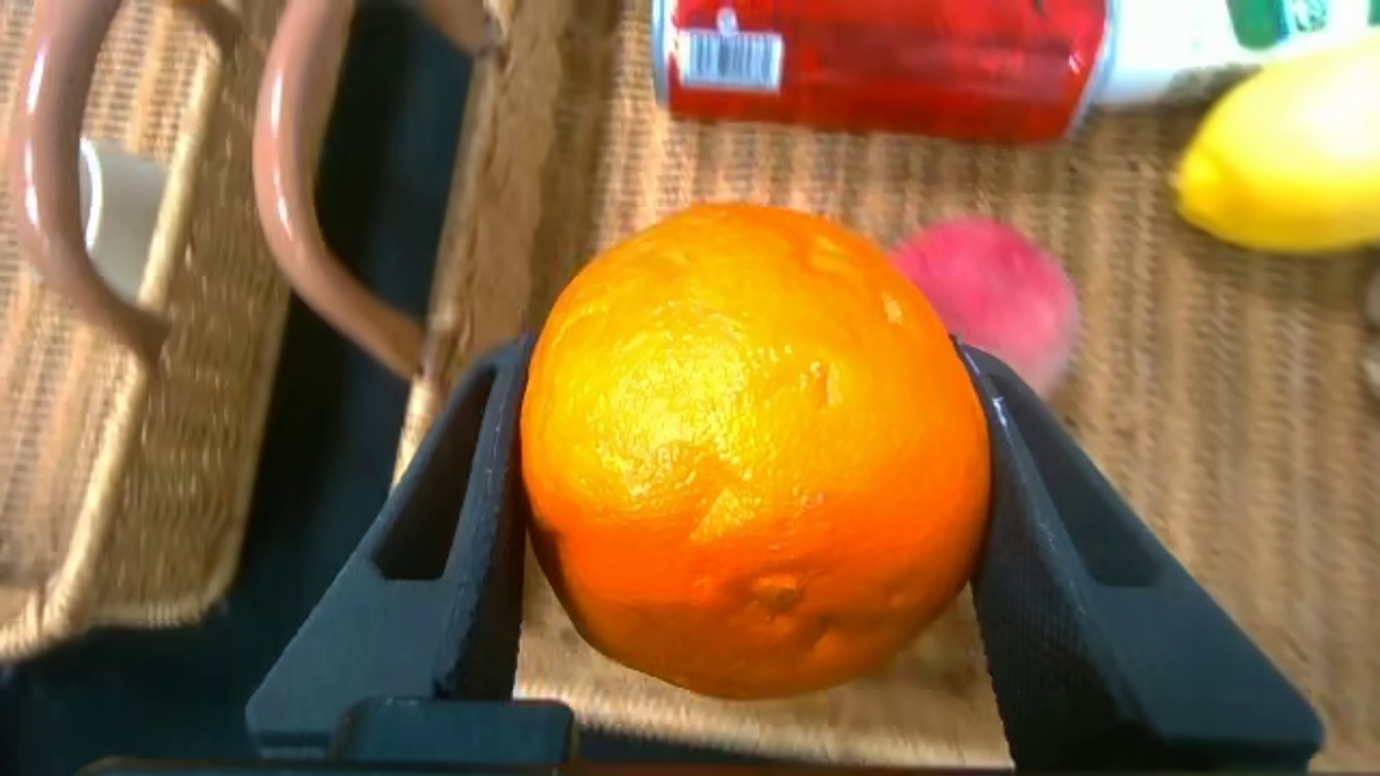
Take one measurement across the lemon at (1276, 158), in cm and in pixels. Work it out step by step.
Actual span ≈ 6.1 cm
Edges: (1276, 61), (1276, 251)
Apparent span = 251 − 61 = 190 px
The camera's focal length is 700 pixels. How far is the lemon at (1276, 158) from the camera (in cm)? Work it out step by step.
Distance = focal length × actual span ÷ apparent span = 700 × 6.1 ÷ 190 = 22.5 cm
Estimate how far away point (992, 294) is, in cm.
20.1
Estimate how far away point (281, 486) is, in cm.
27.7
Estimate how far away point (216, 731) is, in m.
0.260
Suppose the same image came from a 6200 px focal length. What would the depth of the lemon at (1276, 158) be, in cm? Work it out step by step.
Distance = focal length × actual span ÷ apparent span = 6200 × 6.1 ÷ 190 = 199.1 cm
